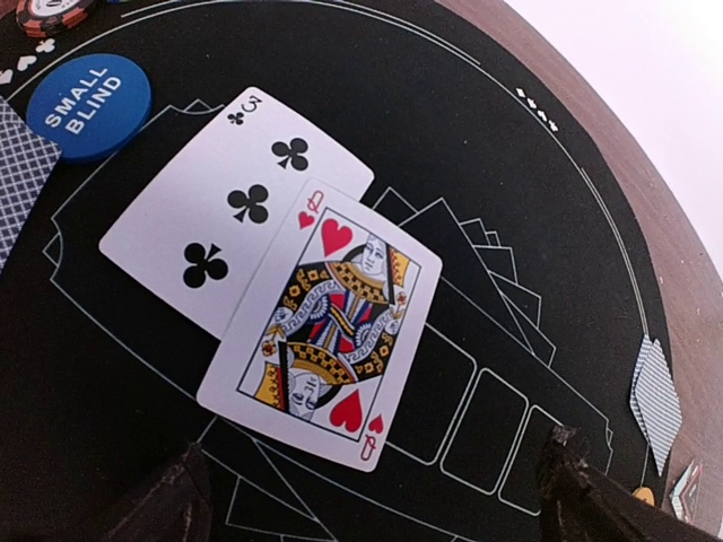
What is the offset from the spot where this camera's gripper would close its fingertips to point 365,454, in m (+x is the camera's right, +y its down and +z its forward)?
(-0.002, 0.007, 0.024)

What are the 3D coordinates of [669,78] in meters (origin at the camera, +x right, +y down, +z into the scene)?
(0.301, -0.188, 0.266)

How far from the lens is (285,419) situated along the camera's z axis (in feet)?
0.354

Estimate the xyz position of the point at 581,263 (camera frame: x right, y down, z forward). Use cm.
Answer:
(12.4, -0.2, 19.8)

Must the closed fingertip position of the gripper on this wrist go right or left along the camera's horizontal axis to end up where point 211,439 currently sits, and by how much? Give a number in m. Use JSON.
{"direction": "left", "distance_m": 0.046}

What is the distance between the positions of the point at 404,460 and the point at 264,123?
0.131m

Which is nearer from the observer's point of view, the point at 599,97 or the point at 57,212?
the point at 57,212

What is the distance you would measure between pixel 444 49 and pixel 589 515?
0.230m

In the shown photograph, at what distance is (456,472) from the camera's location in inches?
5.04

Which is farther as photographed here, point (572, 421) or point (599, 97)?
point (599, 97)

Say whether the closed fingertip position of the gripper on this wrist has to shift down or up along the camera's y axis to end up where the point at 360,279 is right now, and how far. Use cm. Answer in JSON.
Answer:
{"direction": "up", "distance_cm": 5.0}

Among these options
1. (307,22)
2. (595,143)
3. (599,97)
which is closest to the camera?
(307,22)

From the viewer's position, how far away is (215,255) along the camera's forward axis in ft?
0.369

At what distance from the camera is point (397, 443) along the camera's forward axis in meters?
0.122

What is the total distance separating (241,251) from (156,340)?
0.038m

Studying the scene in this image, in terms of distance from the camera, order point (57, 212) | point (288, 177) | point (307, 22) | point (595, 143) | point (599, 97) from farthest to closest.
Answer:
point (599, 97), point (595, 143), point (307, 22), point (288, 177), point (57, 212)

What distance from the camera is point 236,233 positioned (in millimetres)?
118

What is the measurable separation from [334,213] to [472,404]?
89 millimetres

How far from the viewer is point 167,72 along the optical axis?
0.397 ft

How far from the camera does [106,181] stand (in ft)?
0.336

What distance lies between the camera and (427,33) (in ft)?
0.649

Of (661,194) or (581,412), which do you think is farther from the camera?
(661,194)

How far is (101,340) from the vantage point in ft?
0.297

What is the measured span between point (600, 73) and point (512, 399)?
0.340 meters

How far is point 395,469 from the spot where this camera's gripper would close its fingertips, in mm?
31

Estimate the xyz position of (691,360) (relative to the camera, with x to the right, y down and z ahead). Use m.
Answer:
(0.305, 0.087, 0.263)

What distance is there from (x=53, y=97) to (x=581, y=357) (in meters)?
0.262
